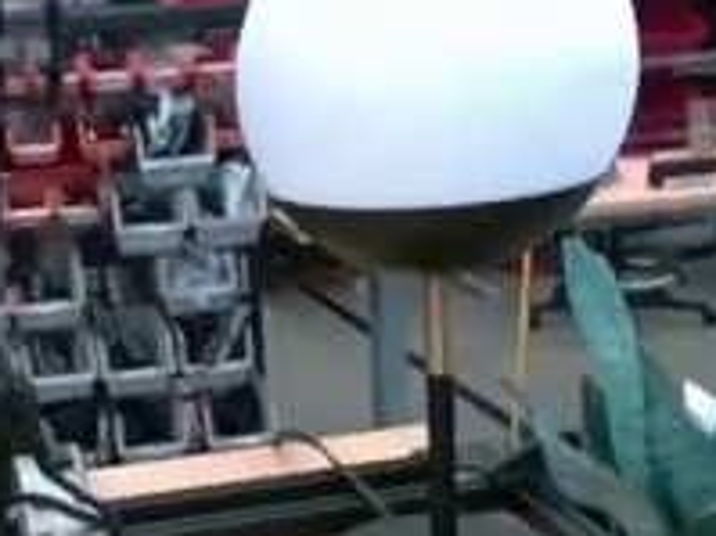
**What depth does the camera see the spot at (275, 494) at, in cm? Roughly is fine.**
Roughly 81 centimeters from the viewpoint.

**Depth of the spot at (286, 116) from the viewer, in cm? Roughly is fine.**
Close to 57 centimeters.

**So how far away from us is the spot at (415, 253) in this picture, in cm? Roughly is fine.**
58 centimeters or so.

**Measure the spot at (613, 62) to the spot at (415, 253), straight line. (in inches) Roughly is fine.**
About 5 inches apart.

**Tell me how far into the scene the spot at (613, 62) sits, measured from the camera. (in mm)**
That's 574 millimeters.

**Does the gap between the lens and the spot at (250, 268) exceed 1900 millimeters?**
Yes.

